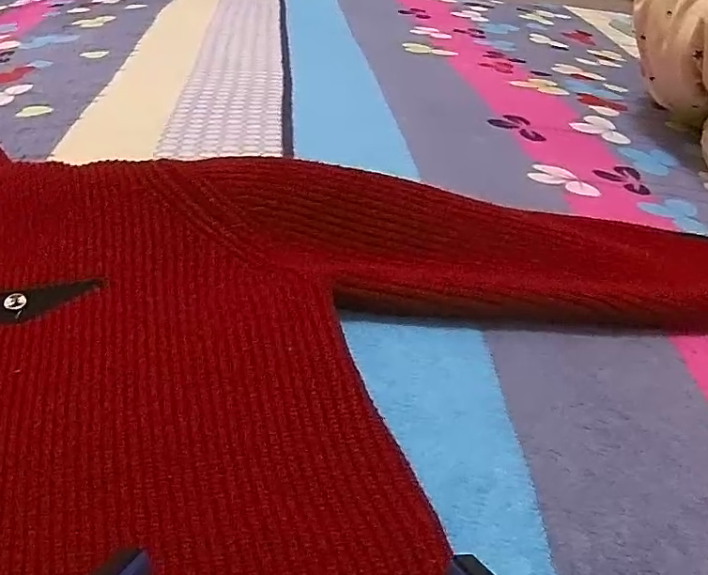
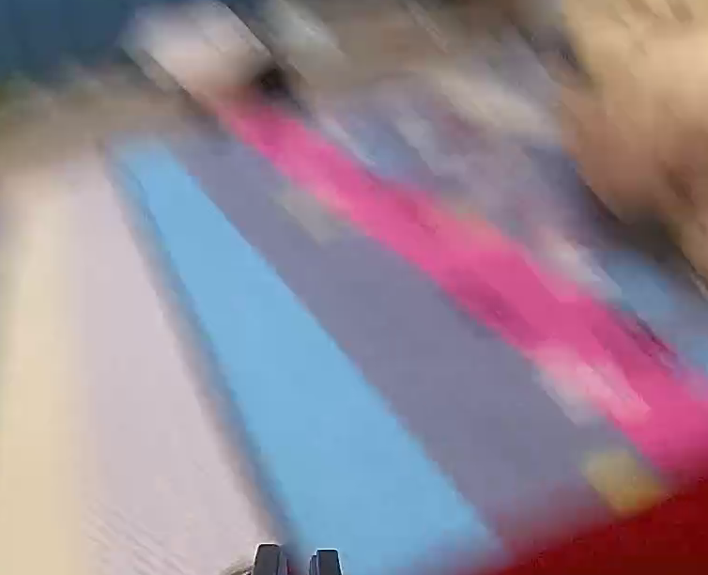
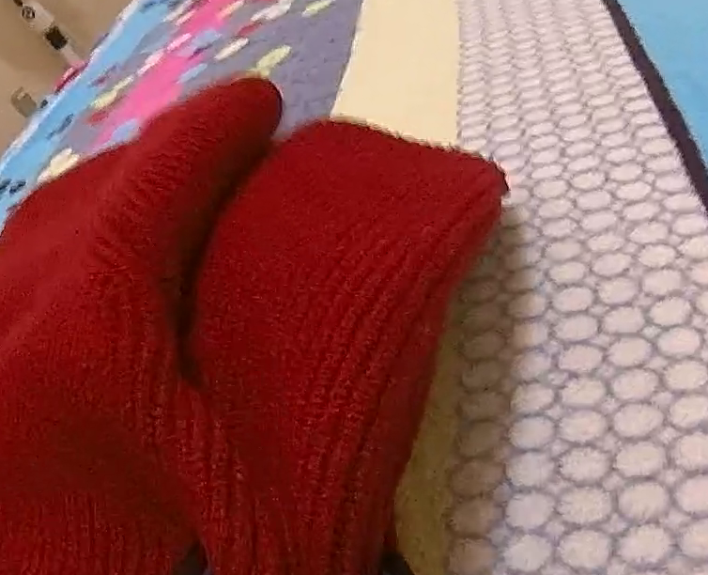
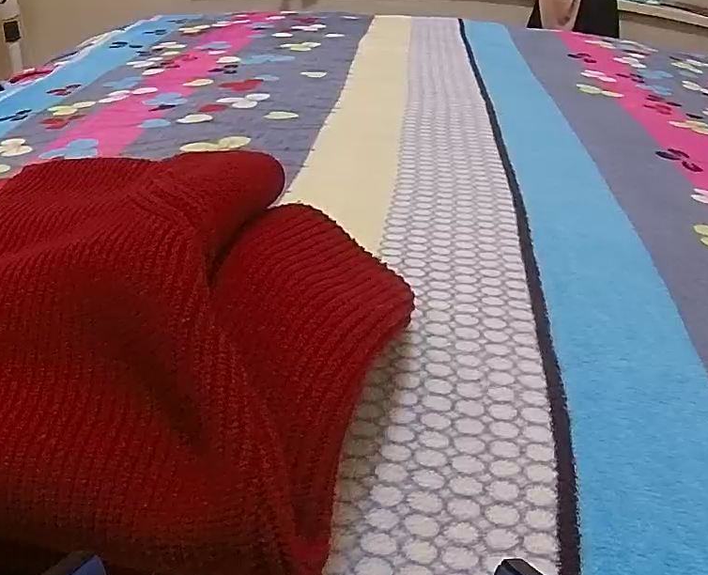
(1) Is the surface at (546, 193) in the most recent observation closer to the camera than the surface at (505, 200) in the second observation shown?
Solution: Yes
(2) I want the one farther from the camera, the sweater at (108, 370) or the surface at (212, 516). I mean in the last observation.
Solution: sweater at (108, 370)
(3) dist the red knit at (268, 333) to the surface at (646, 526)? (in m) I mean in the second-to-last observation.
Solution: 0.118
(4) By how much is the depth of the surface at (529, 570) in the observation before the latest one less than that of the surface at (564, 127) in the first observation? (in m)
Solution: 0.555
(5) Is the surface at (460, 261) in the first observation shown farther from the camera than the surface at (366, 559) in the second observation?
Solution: Yes
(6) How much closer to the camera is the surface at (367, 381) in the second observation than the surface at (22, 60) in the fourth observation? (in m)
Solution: 1.507
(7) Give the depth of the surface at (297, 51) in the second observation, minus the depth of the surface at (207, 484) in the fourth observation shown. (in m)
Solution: 1.642
